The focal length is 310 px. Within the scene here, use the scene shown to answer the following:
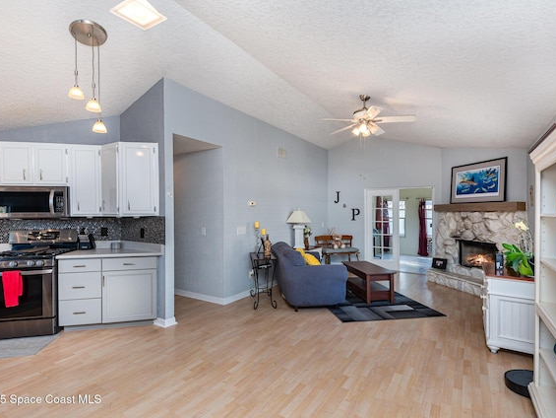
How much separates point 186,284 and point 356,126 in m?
3.65

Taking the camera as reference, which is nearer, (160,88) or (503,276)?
(503,276)

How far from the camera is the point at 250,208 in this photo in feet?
17.4

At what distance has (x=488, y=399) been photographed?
2.31 m

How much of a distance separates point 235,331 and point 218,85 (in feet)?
10.4

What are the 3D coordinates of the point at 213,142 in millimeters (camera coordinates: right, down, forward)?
(-937, -962, 4552)

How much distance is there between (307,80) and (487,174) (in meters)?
3.83

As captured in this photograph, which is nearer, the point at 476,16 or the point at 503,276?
the point at 476,16

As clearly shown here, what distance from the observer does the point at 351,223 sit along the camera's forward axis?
7637 millimetres

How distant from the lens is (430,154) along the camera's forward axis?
6.59m

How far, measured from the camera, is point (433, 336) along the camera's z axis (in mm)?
3503

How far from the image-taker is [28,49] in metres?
2.79

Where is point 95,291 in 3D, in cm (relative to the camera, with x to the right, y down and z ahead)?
(-216, 98, 376)

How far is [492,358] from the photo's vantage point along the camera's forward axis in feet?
9.71

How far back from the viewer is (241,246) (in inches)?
201

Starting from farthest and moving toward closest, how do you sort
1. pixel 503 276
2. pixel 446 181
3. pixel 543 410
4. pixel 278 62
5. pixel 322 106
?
pixel 446 181
pixel 322 106
pixel 278 62
pixel 503 276
pixel 543 410

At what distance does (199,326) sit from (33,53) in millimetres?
3254

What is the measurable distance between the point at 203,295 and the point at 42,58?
3568 mm

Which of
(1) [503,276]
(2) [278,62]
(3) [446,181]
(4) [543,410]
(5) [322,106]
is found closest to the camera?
(4) [543,410]

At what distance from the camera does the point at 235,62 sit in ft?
12.4

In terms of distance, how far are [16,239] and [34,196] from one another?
657mm

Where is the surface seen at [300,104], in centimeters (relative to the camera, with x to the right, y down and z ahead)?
(38, -175, 521)

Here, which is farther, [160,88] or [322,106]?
[322,106]
